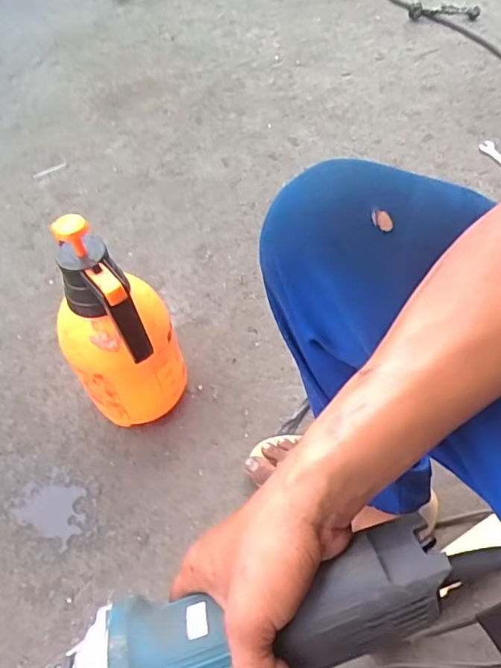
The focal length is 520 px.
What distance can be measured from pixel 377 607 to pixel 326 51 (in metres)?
1.270

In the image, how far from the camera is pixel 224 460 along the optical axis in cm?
70.7

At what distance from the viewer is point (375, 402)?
10.83 inches

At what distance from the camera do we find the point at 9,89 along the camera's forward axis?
3.504 ft

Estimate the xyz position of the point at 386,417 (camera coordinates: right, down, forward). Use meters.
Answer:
(0.071, 0.044, 0.273)

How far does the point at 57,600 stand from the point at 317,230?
1.779 ft

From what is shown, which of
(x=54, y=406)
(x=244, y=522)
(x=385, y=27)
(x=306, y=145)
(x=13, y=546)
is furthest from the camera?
(x=385, y=27)

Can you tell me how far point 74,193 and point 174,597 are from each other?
2.721ft

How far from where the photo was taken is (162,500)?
67.8 centimetres

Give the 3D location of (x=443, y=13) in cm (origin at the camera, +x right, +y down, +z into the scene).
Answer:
(50.3, -83.5, 135.1)

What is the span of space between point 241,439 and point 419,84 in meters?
0.961

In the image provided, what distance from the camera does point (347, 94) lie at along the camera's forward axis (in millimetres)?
1145

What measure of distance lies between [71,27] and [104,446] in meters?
1.032

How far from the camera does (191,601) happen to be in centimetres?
30.0

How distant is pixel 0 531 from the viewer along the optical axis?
65.6 cm

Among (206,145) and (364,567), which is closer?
(364,567)

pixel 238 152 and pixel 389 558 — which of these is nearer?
pixel 389 558

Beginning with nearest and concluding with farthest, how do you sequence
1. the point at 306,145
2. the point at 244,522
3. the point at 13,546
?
the point at 244,522, the point at 13,546, the point at 306,145

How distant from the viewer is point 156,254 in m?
0.913

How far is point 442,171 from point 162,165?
0.548 metres

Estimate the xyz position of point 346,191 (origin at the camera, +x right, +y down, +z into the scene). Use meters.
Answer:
(0.062, -0.091, 0.334)

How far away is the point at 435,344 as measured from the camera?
0.900 feet

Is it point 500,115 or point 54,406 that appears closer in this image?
point 54,406
